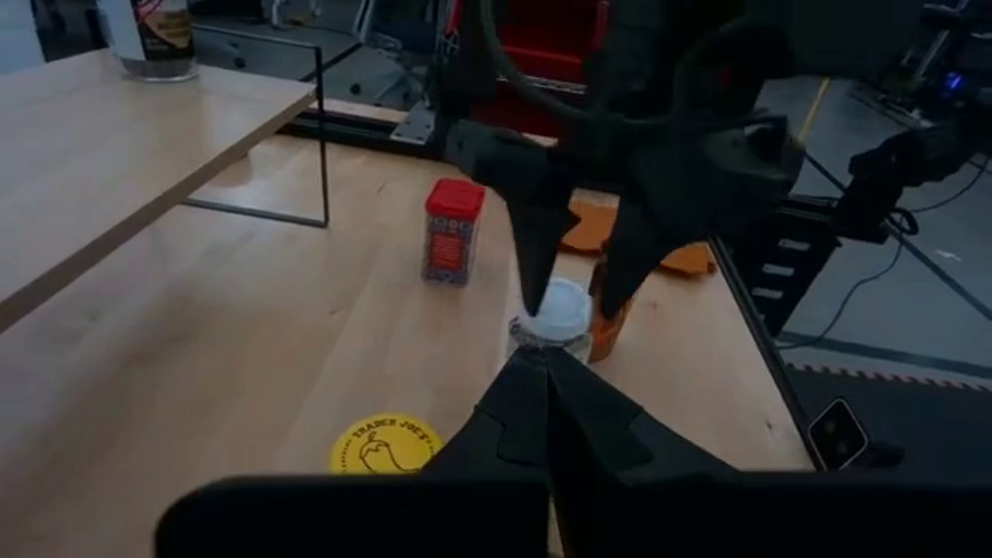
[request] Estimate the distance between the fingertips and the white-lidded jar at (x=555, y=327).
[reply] about 19.5 cm
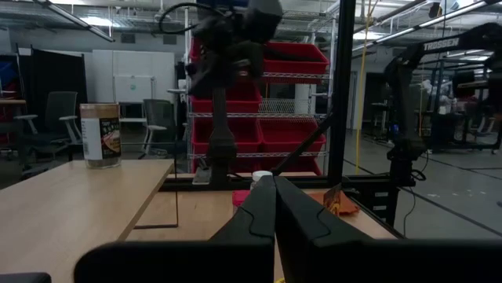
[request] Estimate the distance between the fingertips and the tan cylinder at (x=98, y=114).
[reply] about 41.2 cm
